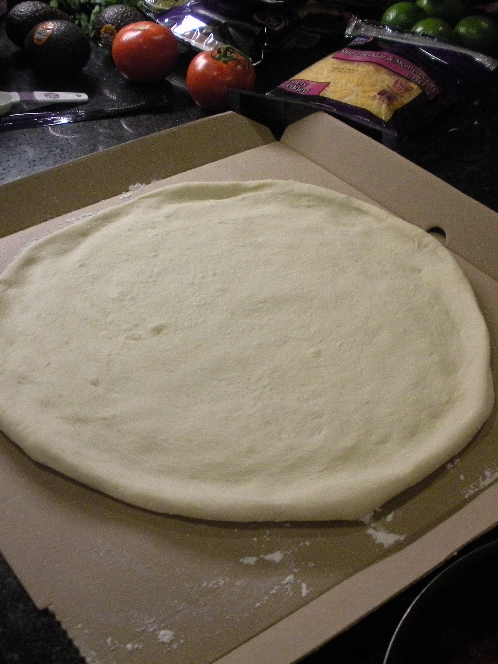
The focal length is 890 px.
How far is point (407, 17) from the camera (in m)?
0.996
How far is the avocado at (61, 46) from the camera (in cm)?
95.6
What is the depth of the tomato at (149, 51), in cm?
94.3
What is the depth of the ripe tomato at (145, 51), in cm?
94.3
